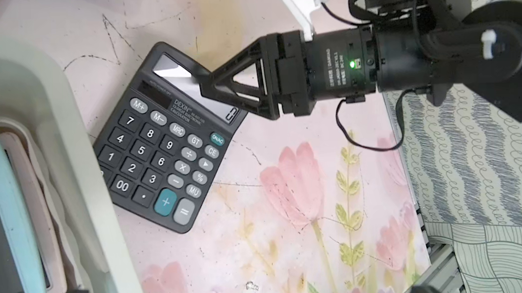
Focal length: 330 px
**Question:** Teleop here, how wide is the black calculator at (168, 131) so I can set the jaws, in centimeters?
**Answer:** about 11.8 centimeters

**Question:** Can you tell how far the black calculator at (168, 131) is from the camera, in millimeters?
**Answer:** about 333 millimeters

